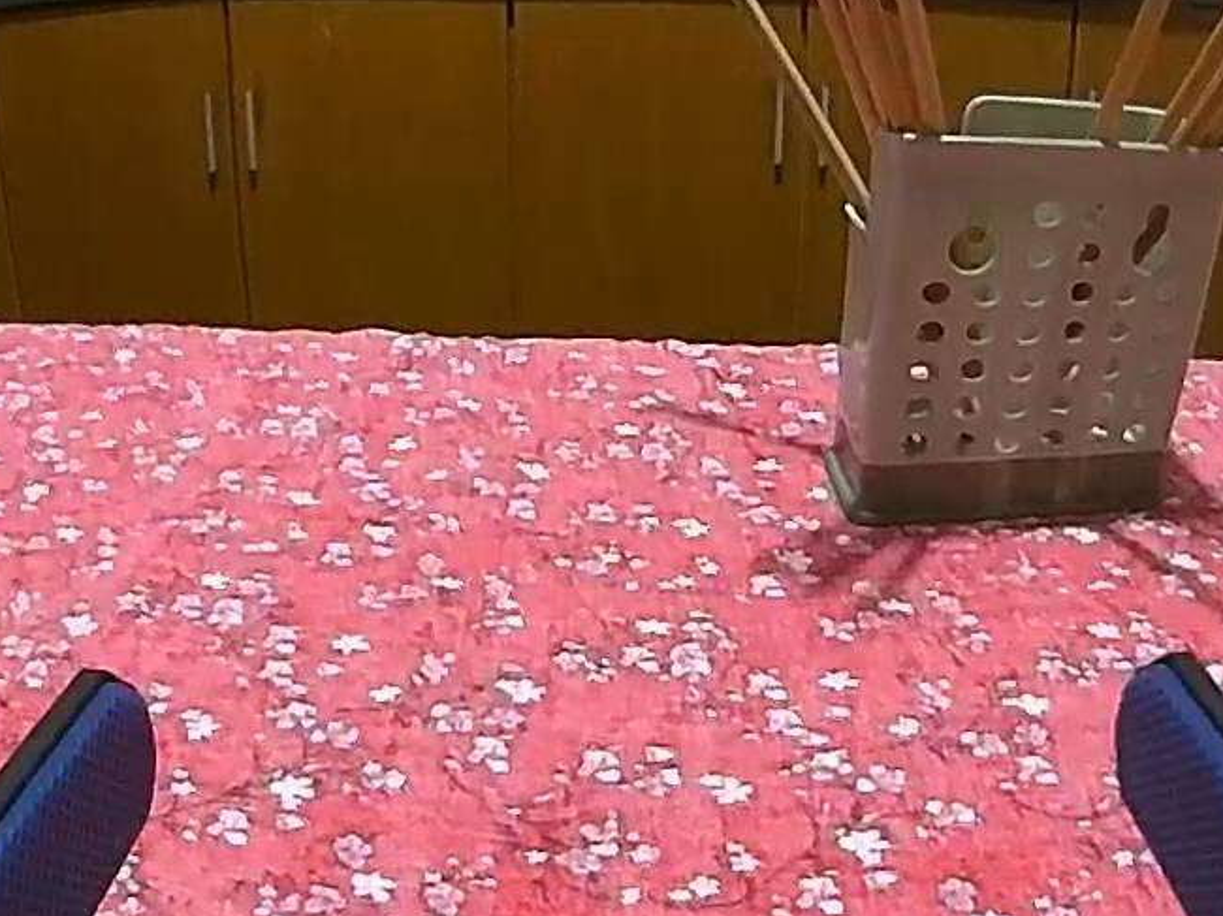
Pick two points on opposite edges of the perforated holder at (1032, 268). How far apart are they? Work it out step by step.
Physical size ≈ 15.8 cm
Edges: (1011, 517), (1051, 99)
Apparent size = √((1051 − 1011)² + (517 − 99)²) = 420 px
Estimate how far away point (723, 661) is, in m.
0.34
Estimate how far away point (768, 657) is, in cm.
33.8
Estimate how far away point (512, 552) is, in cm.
39.1
